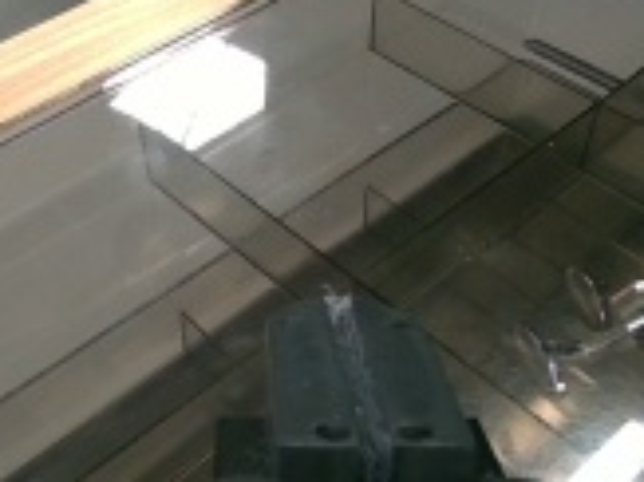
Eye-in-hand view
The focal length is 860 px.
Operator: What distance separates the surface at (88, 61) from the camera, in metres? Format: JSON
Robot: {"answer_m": 0.369}
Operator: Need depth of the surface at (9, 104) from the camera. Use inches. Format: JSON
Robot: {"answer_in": 13.8}
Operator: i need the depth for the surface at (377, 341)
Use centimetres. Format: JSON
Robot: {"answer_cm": 10.4}
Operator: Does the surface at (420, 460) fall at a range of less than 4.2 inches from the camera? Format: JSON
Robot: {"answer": true}
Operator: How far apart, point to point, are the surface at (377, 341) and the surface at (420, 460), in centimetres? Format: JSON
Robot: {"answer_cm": 2.5}
